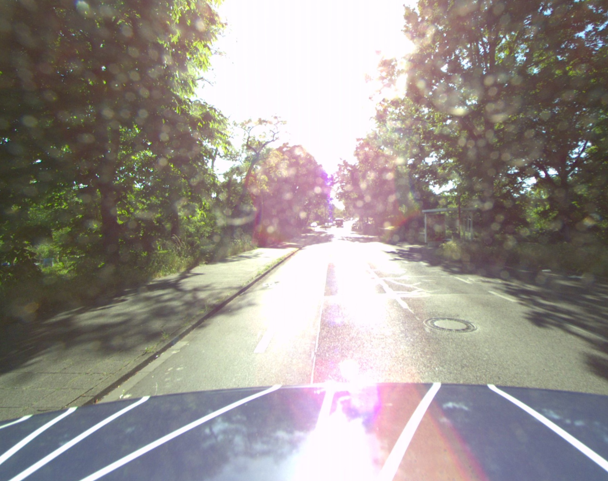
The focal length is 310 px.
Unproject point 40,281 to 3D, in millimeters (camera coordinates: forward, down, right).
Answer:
(7449, 865, -5720)

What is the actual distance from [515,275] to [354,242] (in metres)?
17.7

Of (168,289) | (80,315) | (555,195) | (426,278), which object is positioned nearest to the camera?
(80,315)

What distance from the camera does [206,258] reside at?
13313 millimetres

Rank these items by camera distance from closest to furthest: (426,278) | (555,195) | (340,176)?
(426,278) < (555,195) < (340,176)

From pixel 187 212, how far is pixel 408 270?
866cm

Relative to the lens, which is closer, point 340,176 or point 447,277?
point 447,277

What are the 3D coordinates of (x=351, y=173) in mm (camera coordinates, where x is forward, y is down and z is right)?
(46940, -10397, 7595)

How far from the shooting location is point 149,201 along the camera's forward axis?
1243 centimetres

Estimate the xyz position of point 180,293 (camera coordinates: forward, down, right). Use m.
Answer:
(7.98, 1.26, -2.95)

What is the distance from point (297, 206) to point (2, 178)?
1405 inches

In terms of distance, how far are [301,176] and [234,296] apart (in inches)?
1564

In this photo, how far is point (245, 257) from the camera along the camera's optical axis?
51.8ft

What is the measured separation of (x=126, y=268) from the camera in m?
8.48

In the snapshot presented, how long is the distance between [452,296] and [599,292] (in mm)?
3620

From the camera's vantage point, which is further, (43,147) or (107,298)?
(107,298)

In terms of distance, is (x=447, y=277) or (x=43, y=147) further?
(x=447, y=277)

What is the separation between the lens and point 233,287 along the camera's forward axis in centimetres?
854

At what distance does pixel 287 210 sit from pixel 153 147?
35.4m

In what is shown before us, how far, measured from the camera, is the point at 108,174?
9.65 metres

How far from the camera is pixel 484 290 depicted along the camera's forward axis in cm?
766

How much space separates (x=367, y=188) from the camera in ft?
149

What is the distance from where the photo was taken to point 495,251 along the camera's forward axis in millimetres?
11150
